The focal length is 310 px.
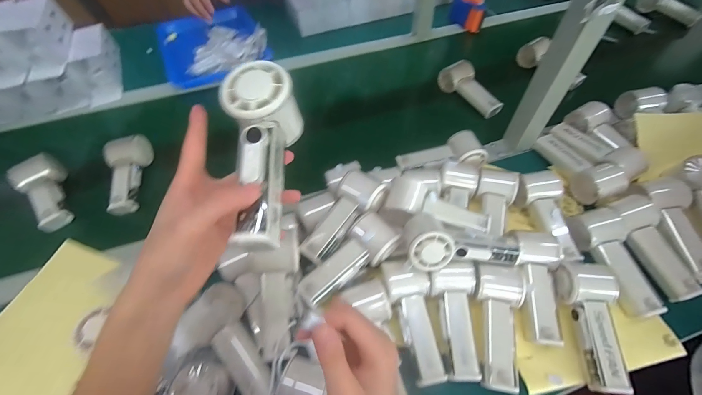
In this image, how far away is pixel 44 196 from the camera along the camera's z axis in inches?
20.74

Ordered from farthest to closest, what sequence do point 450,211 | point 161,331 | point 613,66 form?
point 613,66, point 450,211, point 161,331

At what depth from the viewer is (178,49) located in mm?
862

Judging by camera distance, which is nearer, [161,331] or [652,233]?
[161,331]

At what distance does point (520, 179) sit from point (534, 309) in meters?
0.20

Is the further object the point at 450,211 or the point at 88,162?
the point at 88,162

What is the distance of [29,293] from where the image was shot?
463 millimetres

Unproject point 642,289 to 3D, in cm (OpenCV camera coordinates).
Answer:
(39.0, 12.2, 40.8)

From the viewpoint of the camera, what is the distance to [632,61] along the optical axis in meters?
1.22

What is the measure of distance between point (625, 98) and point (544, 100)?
0.901ft

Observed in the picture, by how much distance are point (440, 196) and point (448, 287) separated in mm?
152

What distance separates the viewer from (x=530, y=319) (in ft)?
1.33

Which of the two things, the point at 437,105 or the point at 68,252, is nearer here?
the point at 68,252

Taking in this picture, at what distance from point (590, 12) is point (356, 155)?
1.739ft

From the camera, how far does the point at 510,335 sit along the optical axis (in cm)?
38.4

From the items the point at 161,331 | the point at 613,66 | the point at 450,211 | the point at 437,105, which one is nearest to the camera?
the point at 161,331

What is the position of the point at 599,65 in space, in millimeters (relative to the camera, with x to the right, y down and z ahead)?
(1048, -556, 1291)

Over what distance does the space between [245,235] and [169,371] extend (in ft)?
0.91

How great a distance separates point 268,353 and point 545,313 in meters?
0.35

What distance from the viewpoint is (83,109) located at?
0.71 metres

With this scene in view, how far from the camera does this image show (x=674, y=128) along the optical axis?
54.0cm

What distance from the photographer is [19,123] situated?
71.2 centimetres

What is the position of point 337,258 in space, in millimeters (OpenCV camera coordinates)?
(-19, 83, 415)
